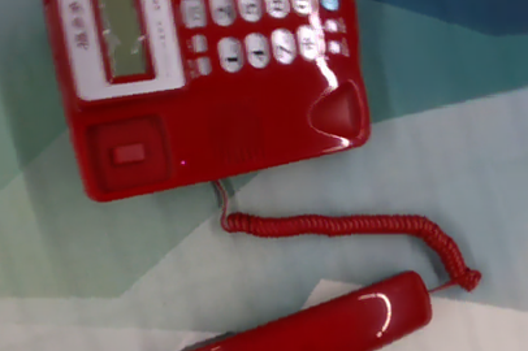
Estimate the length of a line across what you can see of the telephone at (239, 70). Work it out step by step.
Actual size: about 20.2 cm
Endpoints: (62, 93), (357, 56)
Size in pixels = sqrt((357 - 62)^2 + (93 - 56)^2) = 297 px
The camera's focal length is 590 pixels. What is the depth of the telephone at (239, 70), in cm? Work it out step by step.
Depth = focal length * actual size / size in pixels = 590 * 20.2 / 297 = 40.1 cm
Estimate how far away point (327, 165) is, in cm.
44.6
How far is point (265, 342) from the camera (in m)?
0.424
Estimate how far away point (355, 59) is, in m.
0.417
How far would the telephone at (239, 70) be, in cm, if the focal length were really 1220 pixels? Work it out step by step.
Depth = focal length * actual size / size in pixels = 1220 * 20.2 / 297 = 83.0 cm
